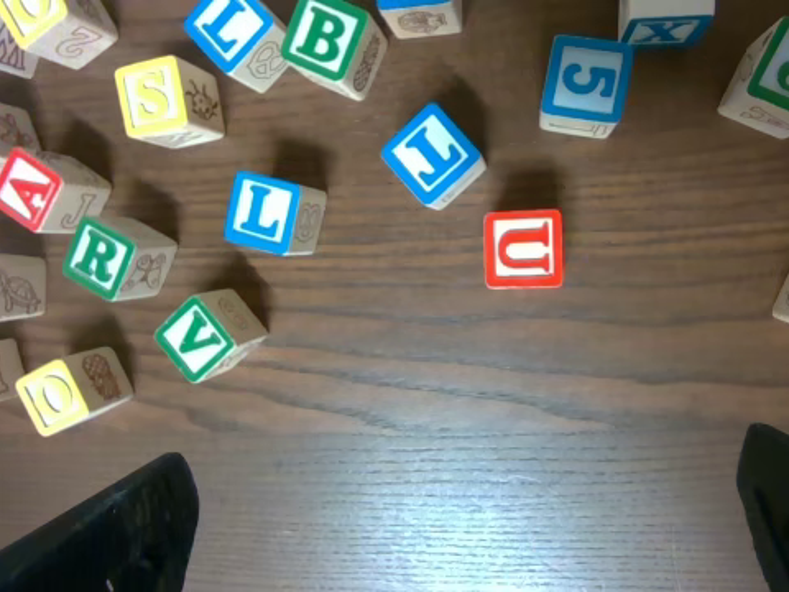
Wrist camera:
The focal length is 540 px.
In reality, the pale yellow-faced cube seen at (x=166, y=89) is 40 millimeters wide.
The distance between the lens and the pale yellow-faced cube seen at (x=166, y=89) is 225 millimeters.
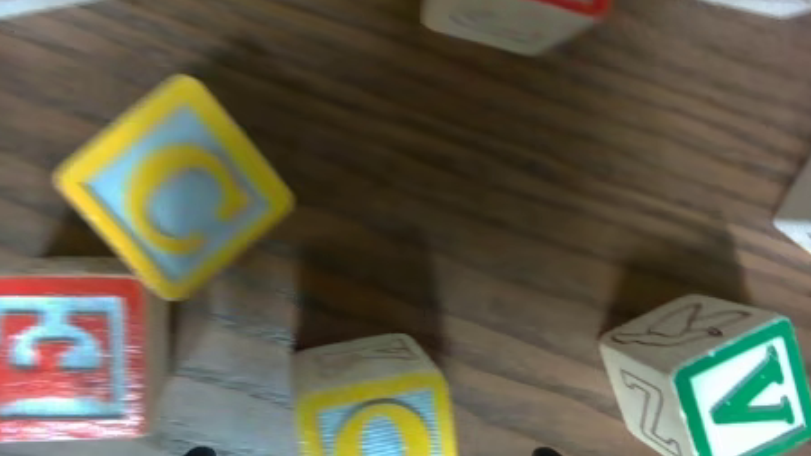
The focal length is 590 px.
In reality, the yellow-faced cube seen at (x=172, y=184) is 30 millimeters wide.
The distance between the lens and the yellow-faced cube seen at (x=172, y=184) is 101 millimeters.
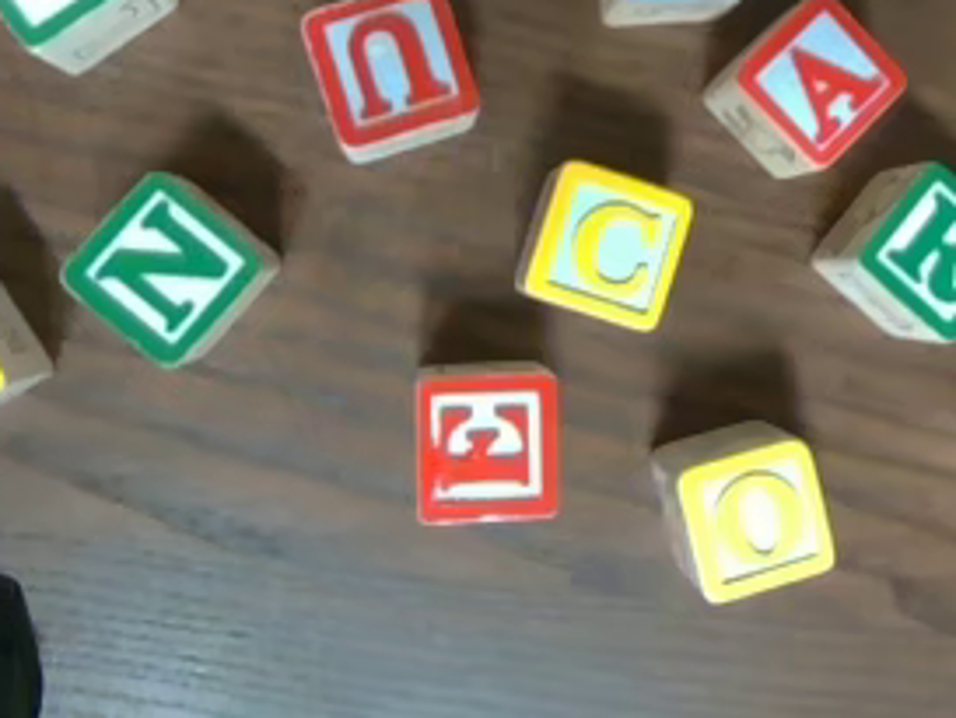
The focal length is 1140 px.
In reality, the yellow cube seen at (x=607, y=239) is 31 millimeters wide.
The distance between the lens and the yellow cube seen at (x=607, y=239) is 240 millimeters.
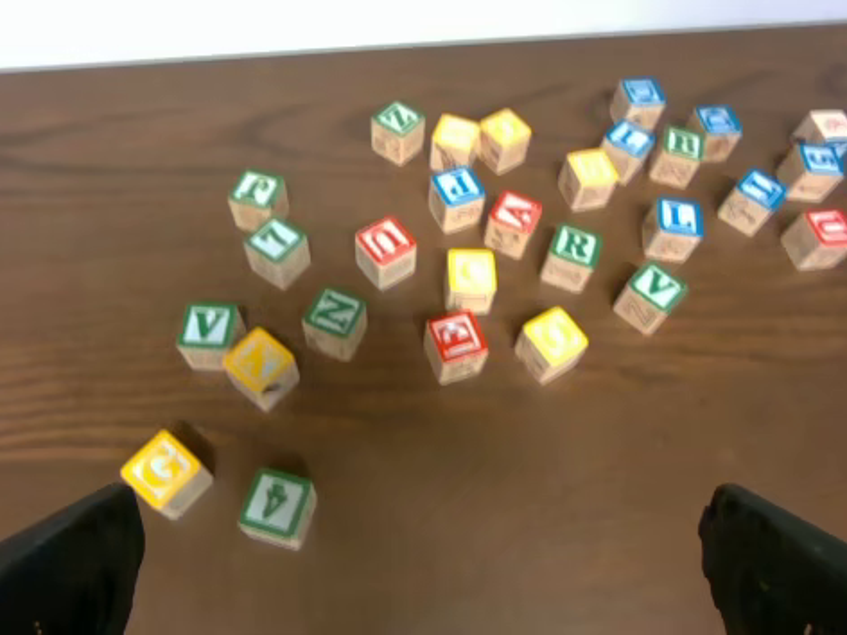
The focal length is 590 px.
The distance between the lens and the pale yellow-faced cube seen at (x=550, y=341) is 350 millimeters.
